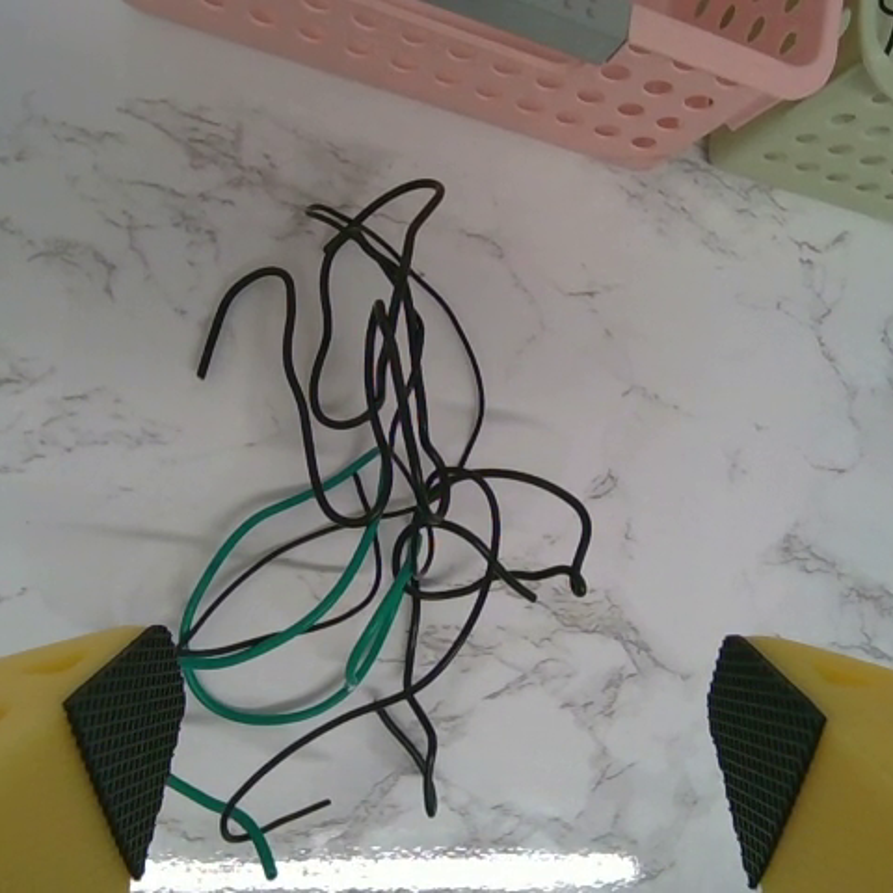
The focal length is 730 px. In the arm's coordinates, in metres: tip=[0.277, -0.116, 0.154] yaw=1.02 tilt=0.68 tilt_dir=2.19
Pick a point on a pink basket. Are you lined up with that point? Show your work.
Pink basket: pixel (462, 64)
Spot straight below the gripper: (311, 583)
Offset right in the picture ~ 0.035 m
Offset up in the picture ~ 0.160 m
Picture right, in the arm's axes = (cos(yaw), sin(yaw)) = (cos(1.02), sin(1.02)) = (0.523, 0.852)
Picture up, in the arm's axes = (-sin(yaw), cos(yaw)) = (-0.852, 0.523)
Move = offset right * picture right + offset up * picture up = 0.035 * (0.523, 0.852) + 0.160 * (-0.852, 0.523) = (-0.118, 0.114) m
Goal = tip + move = (0.277, -0.116) + (-0.118, 0.114) = (0.159, -0.002) m
Length of the move = sqrt((-0.118)**2 + 0.114**2) = 0.164 m
Lined up (within 0.02 m)? 0.164 >= 0.02, so no
